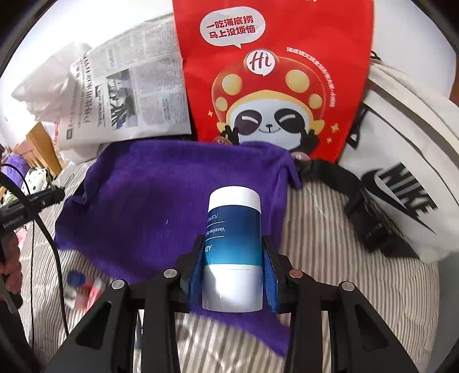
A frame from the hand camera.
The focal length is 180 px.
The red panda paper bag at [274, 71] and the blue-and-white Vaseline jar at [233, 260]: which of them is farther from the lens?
Looks like the red panda paper bag.

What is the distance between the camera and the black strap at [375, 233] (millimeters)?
About 158 millimeters.

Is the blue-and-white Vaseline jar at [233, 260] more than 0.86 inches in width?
Yes

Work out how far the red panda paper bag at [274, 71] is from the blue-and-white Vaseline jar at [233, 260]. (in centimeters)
Looks like 19.5 centimeters.

